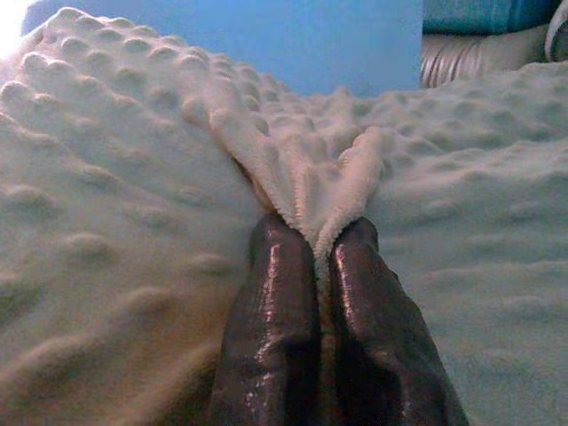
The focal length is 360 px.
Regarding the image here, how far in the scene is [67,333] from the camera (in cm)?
6.6

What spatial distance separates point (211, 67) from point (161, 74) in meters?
0.023

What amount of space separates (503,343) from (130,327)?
7.9 centimetres

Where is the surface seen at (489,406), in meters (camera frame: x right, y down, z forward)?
(0.039, 0.037, 0.071)

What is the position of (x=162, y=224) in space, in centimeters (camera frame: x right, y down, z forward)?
(-3.2, 0.3, 9.1)

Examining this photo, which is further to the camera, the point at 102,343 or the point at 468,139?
the point at 468,139

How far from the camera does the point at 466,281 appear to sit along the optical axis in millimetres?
96

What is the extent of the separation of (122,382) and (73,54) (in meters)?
0.129

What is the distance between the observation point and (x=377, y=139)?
131 millimetres

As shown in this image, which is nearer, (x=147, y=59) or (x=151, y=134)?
(x=151, y=134)

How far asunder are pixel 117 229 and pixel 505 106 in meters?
0.157

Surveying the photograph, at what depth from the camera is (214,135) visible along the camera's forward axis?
0.118 metres

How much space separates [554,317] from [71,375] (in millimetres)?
102

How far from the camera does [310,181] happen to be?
0.320ft

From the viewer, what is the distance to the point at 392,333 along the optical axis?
6.0 centimetres

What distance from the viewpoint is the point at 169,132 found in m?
0.117

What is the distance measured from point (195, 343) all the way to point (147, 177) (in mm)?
53

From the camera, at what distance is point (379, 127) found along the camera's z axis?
0.143m

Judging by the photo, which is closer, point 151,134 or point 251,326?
point 251,326

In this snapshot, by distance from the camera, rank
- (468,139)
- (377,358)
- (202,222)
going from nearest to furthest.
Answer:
(377,358) < (202,222) < (468,139)

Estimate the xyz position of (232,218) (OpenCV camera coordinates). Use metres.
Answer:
(-0.015, 0.001, 0.101)

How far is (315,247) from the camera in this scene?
80mm

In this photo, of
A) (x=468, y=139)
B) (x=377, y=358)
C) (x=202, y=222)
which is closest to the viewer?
(x=377, y=358)
